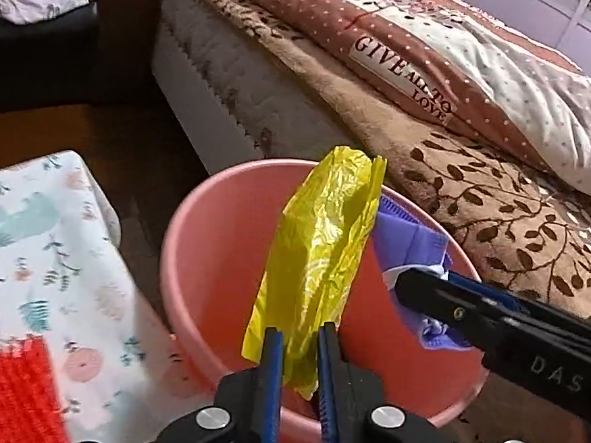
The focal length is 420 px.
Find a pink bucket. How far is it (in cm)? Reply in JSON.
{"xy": [220, 235], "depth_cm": 30.1}
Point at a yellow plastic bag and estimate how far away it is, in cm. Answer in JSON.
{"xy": [314, 259], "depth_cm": 13.9}
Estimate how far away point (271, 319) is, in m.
0.13
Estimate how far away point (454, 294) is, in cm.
17.2
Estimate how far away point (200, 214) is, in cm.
26.7
